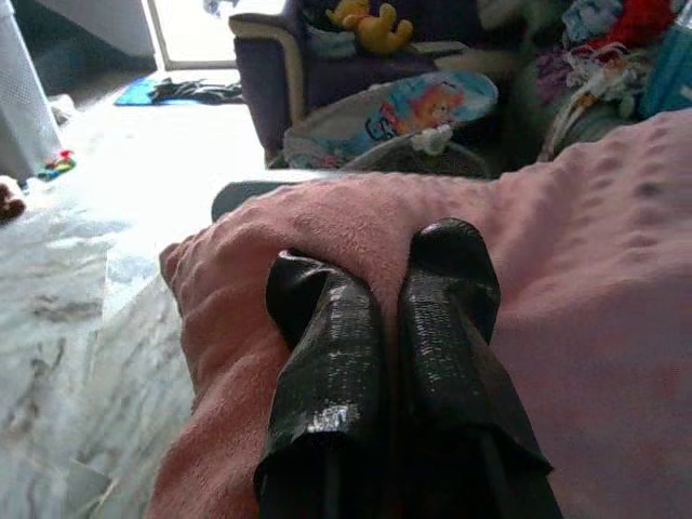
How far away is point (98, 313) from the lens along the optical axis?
3.658ft

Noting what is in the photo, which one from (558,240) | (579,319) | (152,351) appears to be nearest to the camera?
(579,319)

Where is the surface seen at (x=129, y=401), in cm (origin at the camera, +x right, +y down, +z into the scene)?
(-47.1, 29.3, 93.5)

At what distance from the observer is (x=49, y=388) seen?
0.959m

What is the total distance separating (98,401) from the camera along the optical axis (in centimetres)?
93.5

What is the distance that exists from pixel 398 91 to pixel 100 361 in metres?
1.157

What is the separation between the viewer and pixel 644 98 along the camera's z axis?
927mm

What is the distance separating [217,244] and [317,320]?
6.7 centimetres

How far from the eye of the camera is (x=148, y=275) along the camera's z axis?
1219 millimetres

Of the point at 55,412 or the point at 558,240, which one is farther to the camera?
the point at 55,412

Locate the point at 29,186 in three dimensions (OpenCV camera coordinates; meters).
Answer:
(-1.136, -0.276, 1.548)

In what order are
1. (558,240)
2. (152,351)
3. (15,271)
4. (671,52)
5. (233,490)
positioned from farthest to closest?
(15,271)
(152,351)
(671,52)
(558,240)
(233,490)

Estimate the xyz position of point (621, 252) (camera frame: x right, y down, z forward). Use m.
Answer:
(0.068, -0.003, 0.111)

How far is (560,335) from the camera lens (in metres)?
0.097

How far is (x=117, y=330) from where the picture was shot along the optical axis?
107.3 cm

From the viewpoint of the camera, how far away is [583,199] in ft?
0.497

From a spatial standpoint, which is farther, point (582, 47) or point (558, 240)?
point (582, 47)

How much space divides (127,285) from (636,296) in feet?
4.201

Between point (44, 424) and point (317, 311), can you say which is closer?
point (317, 311)

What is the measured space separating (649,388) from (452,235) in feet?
0.160

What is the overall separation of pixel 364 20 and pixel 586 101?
34.17 inches

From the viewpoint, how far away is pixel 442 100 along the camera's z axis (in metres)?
1.364

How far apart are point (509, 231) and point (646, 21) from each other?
1.219 metres
